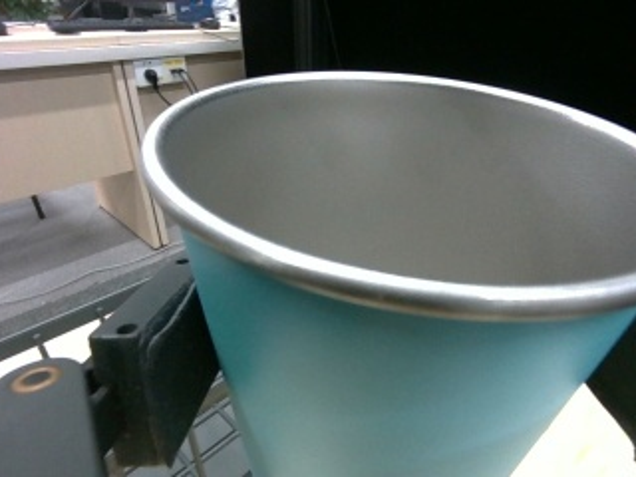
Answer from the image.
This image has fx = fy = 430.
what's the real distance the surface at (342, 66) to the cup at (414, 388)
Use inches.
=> ~53.0in
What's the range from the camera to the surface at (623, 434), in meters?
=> ~0.260m
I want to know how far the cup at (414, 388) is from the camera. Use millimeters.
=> ~51mm
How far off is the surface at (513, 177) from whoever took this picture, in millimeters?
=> ~100mm
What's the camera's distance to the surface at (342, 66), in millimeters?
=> ~1286mm
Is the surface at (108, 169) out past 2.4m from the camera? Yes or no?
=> no
